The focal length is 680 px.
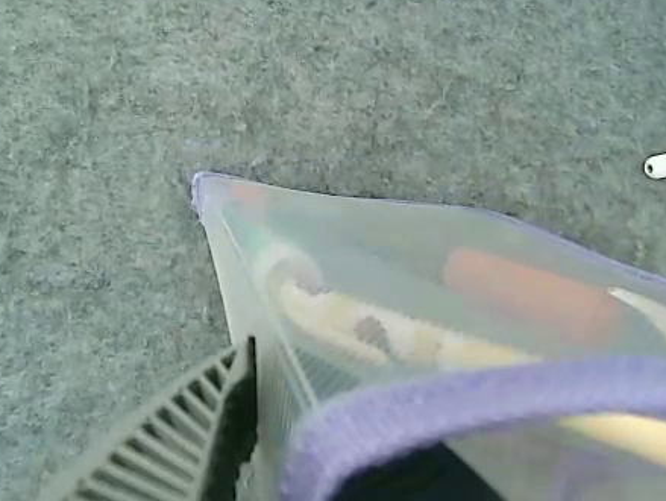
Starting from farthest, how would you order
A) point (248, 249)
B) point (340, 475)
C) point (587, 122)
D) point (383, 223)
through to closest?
point (587, 122) > point (383, 223) > point (248, 249) > point (340, 475)

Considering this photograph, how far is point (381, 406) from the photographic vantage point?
10.1cm

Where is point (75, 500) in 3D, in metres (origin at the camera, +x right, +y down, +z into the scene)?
(-0.034, 0.033, 0.090)

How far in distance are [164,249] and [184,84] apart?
75mm

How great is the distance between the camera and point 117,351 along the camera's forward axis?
26.0 cm

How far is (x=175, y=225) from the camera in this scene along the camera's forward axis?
0.28m

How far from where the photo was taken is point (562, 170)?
327mm

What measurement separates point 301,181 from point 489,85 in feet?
0.35

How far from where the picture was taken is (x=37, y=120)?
276 mm

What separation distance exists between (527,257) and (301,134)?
111 millimetres

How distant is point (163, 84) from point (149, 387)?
128mm

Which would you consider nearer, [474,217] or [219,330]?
[219,330]

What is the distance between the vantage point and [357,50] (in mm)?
319

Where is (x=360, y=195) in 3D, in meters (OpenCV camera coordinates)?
(0.012, -0.024, 0.301)

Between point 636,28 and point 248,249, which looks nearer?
point 248,249

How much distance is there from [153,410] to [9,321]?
167 mm

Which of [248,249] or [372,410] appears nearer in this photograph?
[372,410]

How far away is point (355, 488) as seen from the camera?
0.10 metres

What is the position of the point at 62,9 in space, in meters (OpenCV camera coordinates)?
(-0.115, -0.103, 0.291)

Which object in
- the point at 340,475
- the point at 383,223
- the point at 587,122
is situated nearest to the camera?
the point at 340,475

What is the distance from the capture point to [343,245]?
0.27m

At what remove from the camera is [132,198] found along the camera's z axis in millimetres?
277

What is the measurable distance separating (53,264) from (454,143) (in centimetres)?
18.2
